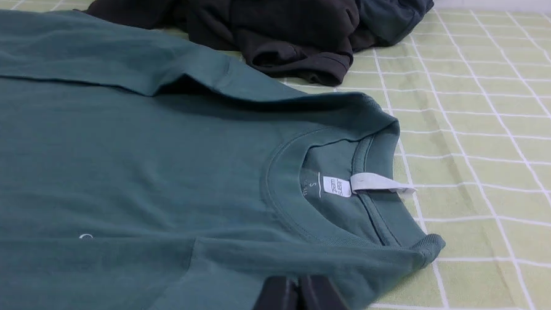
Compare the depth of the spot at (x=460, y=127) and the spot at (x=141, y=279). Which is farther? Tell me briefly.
It would be the spot at (x=460, y=127).

